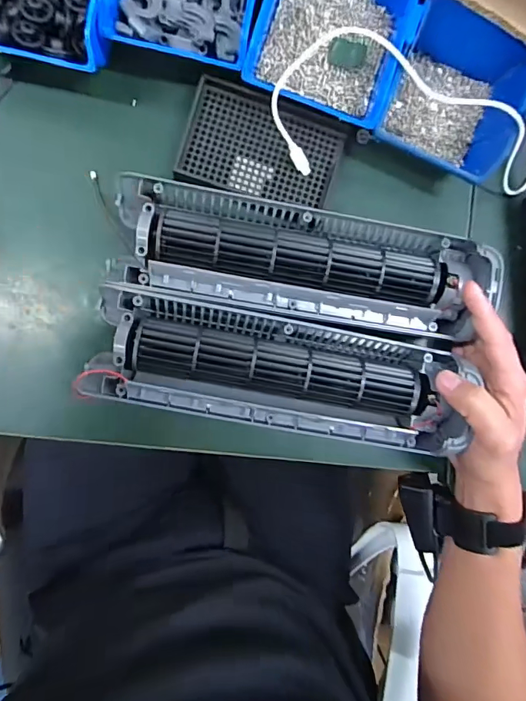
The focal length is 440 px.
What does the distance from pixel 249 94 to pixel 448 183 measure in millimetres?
204

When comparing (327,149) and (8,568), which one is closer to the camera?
(327,149)

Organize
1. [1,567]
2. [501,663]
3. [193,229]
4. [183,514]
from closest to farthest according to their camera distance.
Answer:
[193,229] < [501,663] < [183,514] < [1,567]

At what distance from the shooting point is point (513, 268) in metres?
0.438

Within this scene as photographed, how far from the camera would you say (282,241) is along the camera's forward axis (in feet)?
1.126

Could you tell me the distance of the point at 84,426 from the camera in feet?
1.435

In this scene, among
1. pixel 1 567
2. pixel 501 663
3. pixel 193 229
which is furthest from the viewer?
pixel 1 567

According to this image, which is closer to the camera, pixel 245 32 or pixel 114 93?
pixel 245 32

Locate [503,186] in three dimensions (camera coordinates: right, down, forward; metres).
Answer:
(0.228, -0.156, 0.419)

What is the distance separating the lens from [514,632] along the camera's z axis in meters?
0.380

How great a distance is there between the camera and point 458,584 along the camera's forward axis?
0.400 metres

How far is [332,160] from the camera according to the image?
394mm

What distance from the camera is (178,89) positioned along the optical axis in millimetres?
380

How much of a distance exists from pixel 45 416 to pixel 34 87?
29.6 centimetres

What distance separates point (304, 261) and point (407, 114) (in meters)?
0.184

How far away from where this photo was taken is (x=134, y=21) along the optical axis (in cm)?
35.1

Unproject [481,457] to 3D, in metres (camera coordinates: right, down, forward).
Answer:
(0.168, 0.083, 0.341)

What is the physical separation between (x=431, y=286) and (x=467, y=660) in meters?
0.332

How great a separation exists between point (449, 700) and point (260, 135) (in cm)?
53.1

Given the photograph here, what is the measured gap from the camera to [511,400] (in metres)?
0.345

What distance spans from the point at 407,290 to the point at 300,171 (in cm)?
14.0

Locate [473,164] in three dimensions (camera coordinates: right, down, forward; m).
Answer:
(0.194, -0.172, 0.407)

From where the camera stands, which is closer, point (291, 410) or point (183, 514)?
point (291, 410)
